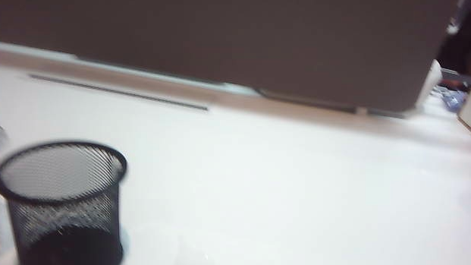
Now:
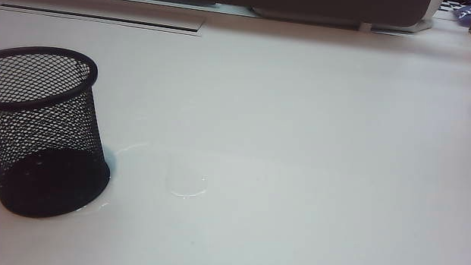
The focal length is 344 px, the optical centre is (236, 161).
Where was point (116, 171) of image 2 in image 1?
[129, 250]
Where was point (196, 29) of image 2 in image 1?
[207, 108]
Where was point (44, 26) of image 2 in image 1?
[68, 99]
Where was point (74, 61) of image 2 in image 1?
[106, 154]
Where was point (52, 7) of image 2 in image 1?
[76, 81]
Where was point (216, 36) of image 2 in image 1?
[224, 114]
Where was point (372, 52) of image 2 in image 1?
[367, 135]
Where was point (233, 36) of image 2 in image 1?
[240, 115]
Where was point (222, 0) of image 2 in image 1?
[231, 81]
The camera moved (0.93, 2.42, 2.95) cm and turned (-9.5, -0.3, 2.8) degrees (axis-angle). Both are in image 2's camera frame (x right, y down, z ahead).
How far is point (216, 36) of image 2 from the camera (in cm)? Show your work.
In image 1: (224, 114)
Lens distortion: small
Corrected for the turn = (224, 114) rotated by (9.5, 0.3, -2.8) degrees = (222, 55)
Parallax in y = 55 - 36 = 19 px
Pixels from centre = 55 - 161 = -106 px
Depth = (focal length * move down - pixels from centre * move ahead) / parallax = (344 * 2.42 - (-106) * 2.95) / 19 = (832.48 - (-312.7)) / 19 = 1145.18 / 19 = 60.3 cm
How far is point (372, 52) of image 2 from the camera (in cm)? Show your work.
In image 1: (367, 135)
Lens distortion: small
Corrected for the turn = (367, 135) rotated by (9.5, 0.3, -2.8) degrees = (370, 70)
Parallax in y = 70 - 52 = 18 px
Pixels from centre = 70 - 161 = -91 px
Depth = (focal length * move down - pixels from centre * move ahead) / parallax = (344 * 2.42 - (-91) * 2.95) / 18 = (832.48 - (-268.45)) / 18 = 1100.93 / 18 = 61.2 cm
